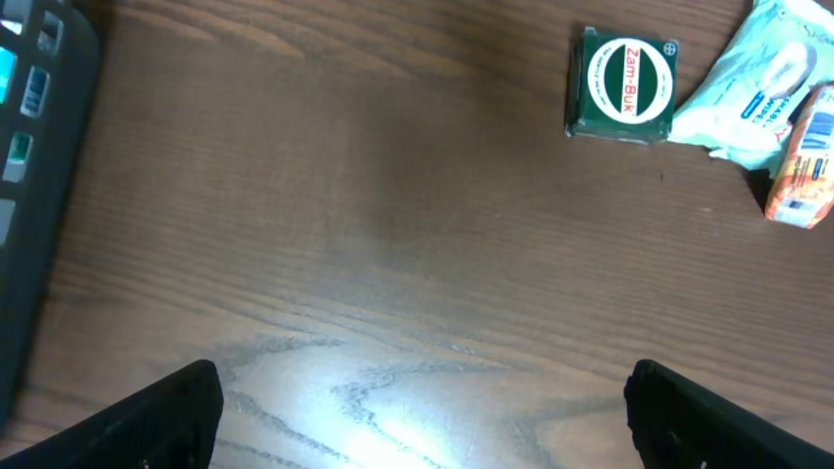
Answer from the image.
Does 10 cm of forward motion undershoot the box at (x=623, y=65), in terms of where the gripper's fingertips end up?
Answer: yes
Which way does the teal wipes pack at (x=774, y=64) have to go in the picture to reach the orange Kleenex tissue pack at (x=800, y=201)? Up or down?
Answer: down
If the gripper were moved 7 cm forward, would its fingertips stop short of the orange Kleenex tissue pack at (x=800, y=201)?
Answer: yes
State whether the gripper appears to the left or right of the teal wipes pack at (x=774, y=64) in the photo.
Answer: left
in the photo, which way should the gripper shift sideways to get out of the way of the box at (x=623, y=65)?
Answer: left
